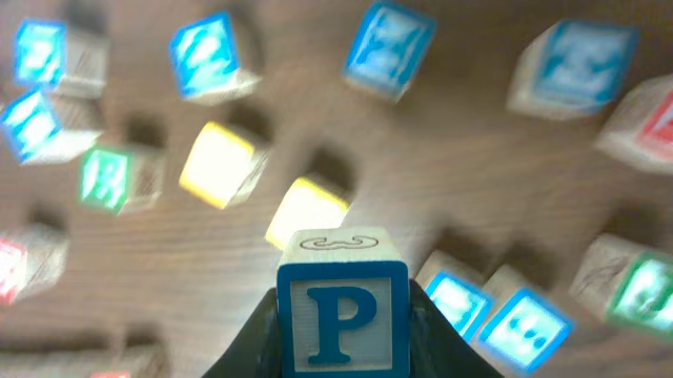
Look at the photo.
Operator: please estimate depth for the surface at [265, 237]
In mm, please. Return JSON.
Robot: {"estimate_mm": 211}
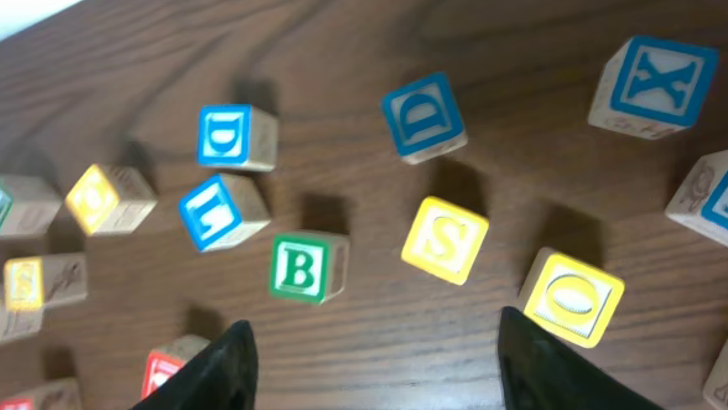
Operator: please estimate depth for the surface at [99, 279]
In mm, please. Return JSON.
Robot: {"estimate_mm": 268}
